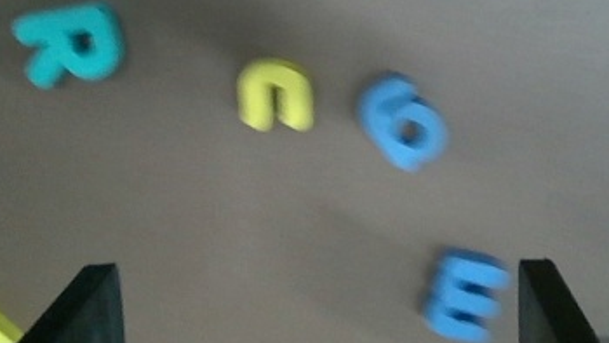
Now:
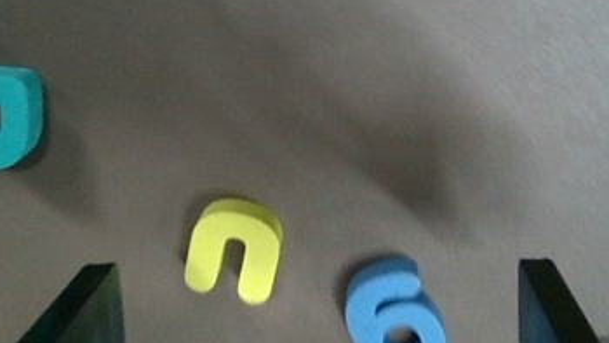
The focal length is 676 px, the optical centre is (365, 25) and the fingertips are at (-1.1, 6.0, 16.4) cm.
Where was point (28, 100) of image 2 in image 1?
[108, 24]
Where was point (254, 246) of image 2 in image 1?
[289, 87]
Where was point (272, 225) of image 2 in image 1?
[299, 71]
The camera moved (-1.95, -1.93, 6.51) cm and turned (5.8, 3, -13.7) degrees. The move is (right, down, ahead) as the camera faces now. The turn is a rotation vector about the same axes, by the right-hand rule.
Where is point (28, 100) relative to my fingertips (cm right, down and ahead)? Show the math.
Same point in image 1: (108, 24)
Lens distortion: small
Without the rotation = (108, 24) rotated by (-5.8, -3, 13.7) degrees = (66, 26)
Shift in y = 26 − 100 = -74 px
Pixels from centre = 26 − 25 = 1 px
Depth = (focal length × move down − pixels from centre × move ahead) ÷ shift = (676 × (-1.93) − 1 × 6.51) ÷ (-74) = (-1304.68 − 6.51) ÷ (-74) = -1311.19 ÷ (-74) = 17.7 cm
Right of the camera = (x − centre x) × depth ÷ focal length = (28 − 365) × 17.7 ÷ 676 = -8.8 cm
Down from the camera = (y − centre y) × depth ÷ focal length = (100 − 25) × 17.7 ÷ 676 = 2.0 cm
Offset = (right, down, depth) − fingertips = (-8.8, 2.0, 17.7) − (-1.1, 6.0, 16.4) = (-7.7, -4.0, 1.3) cm
Would closing now pinch that exact spot? no
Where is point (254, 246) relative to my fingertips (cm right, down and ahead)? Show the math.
Same point in image 1: (289, 87)
Lens distortion: small
Without the rotation = (289, 87) rotated by (-5.8, -3, 13.7) degrees = (231, 132)
Shift in y = 132 − 246 = -114 px
Pixels from centre = 132 − 25 = 107 px
Depth = (focal length × move down − pixels from centre × move ahead) ÷ shift = (676 × (-1.93) − 107 × 6.51) ÷ (-114) = (-1304.68 − 696.57) ÷ (-114) = -2001.25 ÷ (-114) = 17.6 cm
Right of the camera = (x − centre x) × depth ÷ focal length = (254 − 365) × 17.6 ÷ 676 = -2.9 cm
Down from the camera = (y − centre y) × depth ÷ focal length = (246 − 25) × 17.6 ÷ 676 = 5.8 cm
Offset = (right, down, depth) − fingertips = (-2.9, 5.8, 17.6) − (-1.1, 6.0, 16.4) = (-1.8, -0.2, 1.2) cm
Would closing now pinch that exact spot? maybe
